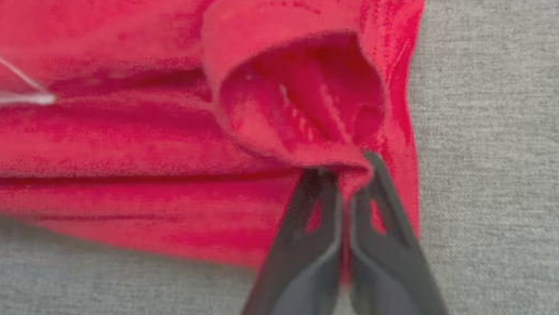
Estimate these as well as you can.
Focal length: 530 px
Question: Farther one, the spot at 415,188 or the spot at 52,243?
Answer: spot at 52,243

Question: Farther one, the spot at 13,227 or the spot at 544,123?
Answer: spot at 13,227

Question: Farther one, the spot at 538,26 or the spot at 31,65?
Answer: spot at 31,65

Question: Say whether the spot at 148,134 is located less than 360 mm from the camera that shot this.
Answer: Yes.

